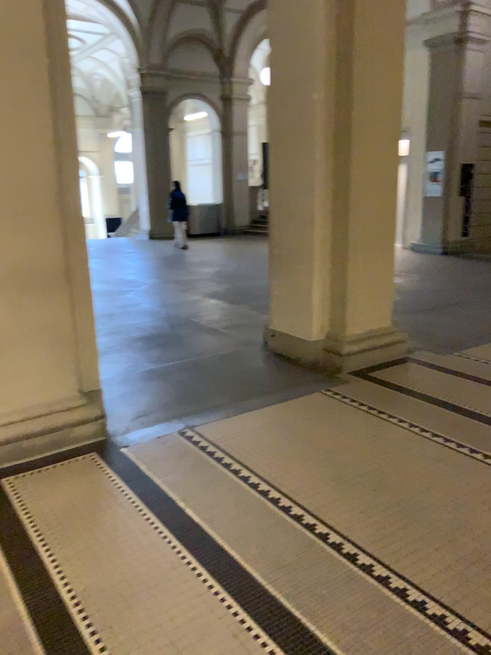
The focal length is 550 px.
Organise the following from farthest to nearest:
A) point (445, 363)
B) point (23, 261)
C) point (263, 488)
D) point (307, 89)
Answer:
point (445, 363)
point (307, 89)
point (23, 261)
point (263, 488)

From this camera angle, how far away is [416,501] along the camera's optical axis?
2.47 m

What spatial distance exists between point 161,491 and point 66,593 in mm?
709

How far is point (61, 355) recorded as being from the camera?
305cm

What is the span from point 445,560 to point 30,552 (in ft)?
5.27

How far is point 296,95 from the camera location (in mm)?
4117

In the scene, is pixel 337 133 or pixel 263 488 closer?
pixel 263 488

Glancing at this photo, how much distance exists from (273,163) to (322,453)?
2460 millimetres

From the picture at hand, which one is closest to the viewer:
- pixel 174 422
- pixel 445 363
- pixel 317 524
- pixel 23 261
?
pixel 317 524

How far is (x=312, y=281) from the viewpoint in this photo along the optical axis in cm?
438

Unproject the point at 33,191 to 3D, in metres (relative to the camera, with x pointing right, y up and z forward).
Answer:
(-1.09, 0.68, 2.80)

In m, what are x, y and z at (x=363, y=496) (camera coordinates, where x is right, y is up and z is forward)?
(0.53, -0.78, 2.51)

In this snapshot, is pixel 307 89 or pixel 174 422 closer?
pixel 174 422

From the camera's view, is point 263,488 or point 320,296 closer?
point 263,488

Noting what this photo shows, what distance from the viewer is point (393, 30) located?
3.99 meters

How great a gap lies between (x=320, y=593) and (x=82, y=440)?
65.7 inches

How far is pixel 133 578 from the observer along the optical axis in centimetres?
201

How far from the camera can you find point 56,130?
9.32 ft

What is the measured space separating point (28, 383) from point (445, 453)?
7.43 feet

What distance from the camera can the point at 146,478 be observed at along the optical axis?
2.71 metres

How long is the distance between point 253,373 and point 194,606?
8.20 feet

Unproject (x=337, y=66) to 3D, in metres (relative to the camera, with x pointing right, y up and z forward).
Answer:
(0.66, 1.87, 3.96)

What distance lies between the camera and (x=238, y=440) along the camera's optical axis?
123 inches
